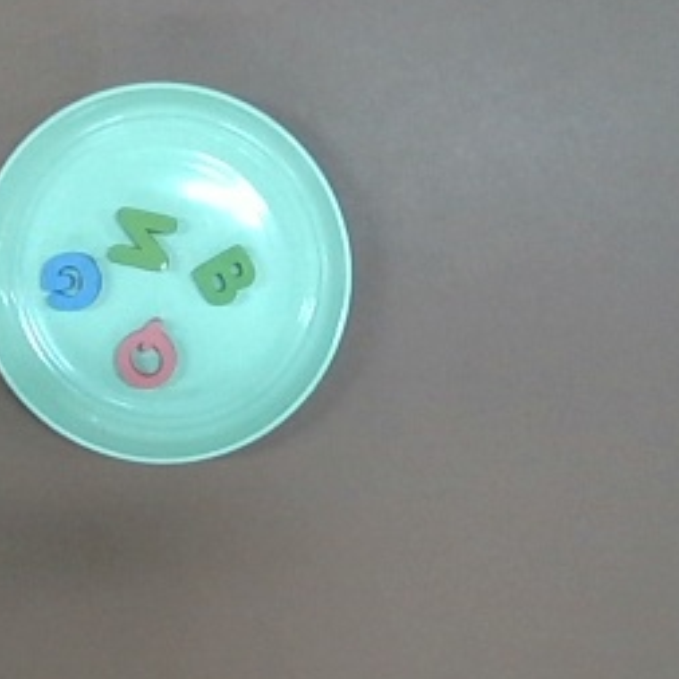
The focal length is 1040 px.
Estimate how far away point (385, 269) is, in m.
0.57
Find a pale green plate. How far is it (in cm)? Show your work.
Location: (162, 245)
Opposite edges: (162, 84), (162, 462)
Size in pixels = 462 - 84 = 378 px
True size ≈ 19.9 cm
Distance from the camera = focal length × true size / size in pixels = 1040 × 19.9 / 378 = 54.8 cm
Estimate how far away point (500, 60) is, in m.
0.55
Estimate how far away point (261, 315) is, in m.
0.57
